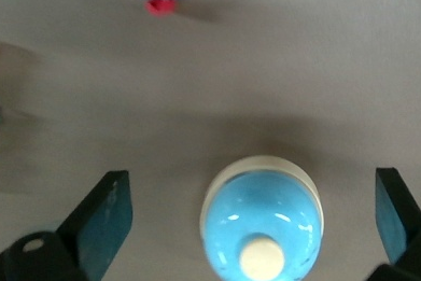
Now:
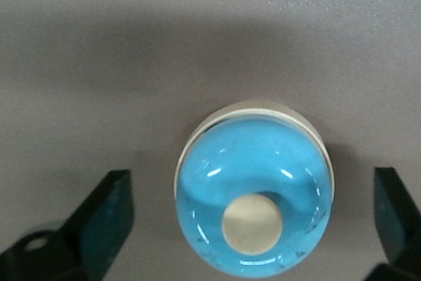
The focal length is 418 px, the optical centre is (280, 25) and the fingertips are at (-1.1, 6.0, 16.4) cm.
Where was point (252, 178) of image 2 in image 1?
[260, 223]
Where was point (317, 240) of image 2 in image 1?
[308, 269]
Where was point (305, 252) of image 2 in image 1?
[300, 277]
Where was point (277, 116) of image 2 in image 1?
[280, 171]
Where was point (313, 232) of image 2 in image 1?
[306, 263]
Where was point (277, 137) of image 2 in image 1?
[279, 190]
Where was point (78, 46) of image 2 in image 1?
[125, 113]
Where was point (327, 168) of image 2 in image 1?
[318, 207]
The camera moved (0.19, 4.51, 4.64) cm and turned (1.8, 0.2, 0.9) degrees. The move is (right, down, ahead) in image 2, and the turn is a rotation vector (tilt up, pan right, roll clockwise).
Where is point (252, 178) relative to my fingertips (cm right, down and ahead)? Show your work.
In image 1: (260, 223)
Lens distortion: small
With the camera's turn undone = (260, 223) rotated by (-1.8, -0.2, -0.9) degrees = (261, 240)
Disparity in y = 240 − 178 = 62 px
Pixels from centre = 240 − 25 = 215 px
Depth = (focal length × move down − pixels from centre × move ahead) / disparity = (418 × 4.51 − 215 × 4.64) / 62 = (1885.18 − 997.6) / 62 = 887.58 / 62 = 14.3 cm
Right of the camera = (x − centre x) × depth / focal length = (252 − 280) × 14.3 / 418 = -1.0 cm
Down from the camera = (y − centre y) × depth / focal length = (178 − 25) × 14.3 / 418 = 5.2 cm
From the fingertips = (right, down, depth) − fingertips = (-1.0, 5.2, 14.3) − (-1.1, 6.0, 16.4) = (0.1, -0.8, -2.1) cm
If I closed now, would that point be between the fingertips? yes
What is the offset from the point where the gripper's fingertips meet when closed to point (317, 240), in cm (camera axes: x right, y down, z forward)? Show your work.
In image 1: (308, 269)
Lens distortion: small
With the camera's turn undone = (308, 269) rotated by (-1.8, -0.2, -0.9) degrees = (311, 286)
Disparity in y = 286 − 240 = 46 px
Pixels from centre = 286 − 25 = 261 px
Depth = (focal length × move down − pixels from centre × move ahead) / disparity = (418 × 4.51 − 261 × 4.64) / 46 = (1885.18 − 1211.04) / 46 = 674.14 / 46 = 14.7 cm
Right of the camera = (x − centre x) × depth / focal length = (317 − 280) × 14.7 / 418 = 1.3 cm
Down from the camera = (y − centre y) × depth / focal length = (240 − 25) × 14.7 / 418 = 7.6 cm
From the fingertips = (right, down, depth) − fingertips = (1.3, 7.6, 14.7) − (-1.1, 6.0, 16.4) = (2.4, 1.6, -1.7) cm
If I closed now, would that point be between the fingertips? maybe
